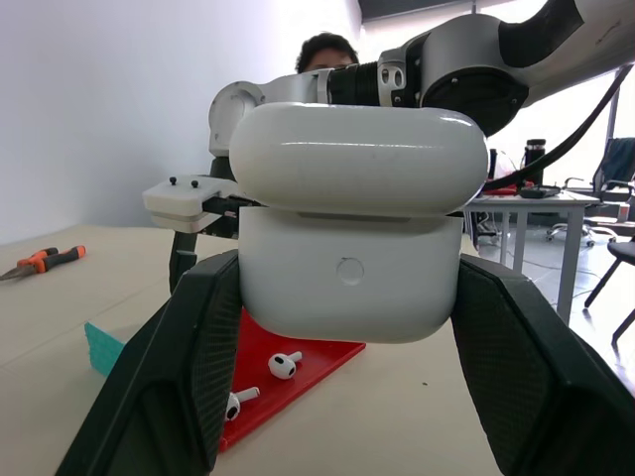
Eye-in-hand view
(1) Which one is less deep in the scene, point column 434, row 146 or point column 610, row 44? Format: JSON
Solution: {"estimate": "point column 434, row 146"}
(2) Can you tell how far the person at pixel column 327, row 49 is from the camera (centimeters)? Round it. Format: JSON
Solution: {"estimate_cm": 92}
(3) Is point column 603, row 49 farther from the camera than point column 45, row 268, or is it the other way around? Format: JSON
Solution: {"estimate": "point column 45, row 268"}
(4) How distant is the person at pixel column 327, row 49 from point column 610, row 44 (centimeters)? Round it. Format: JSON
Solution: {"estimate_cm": 79}
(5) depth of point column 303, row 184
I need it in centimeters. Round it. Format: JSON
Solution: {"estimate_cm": 8}
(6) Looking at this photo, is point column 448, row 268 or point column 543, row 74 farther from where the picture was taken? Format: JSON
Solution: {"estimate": "point column 543, row 74"}
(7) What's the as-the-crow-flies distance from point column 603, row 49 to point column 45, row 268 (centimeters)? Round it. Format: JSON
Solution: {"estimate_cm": 71}
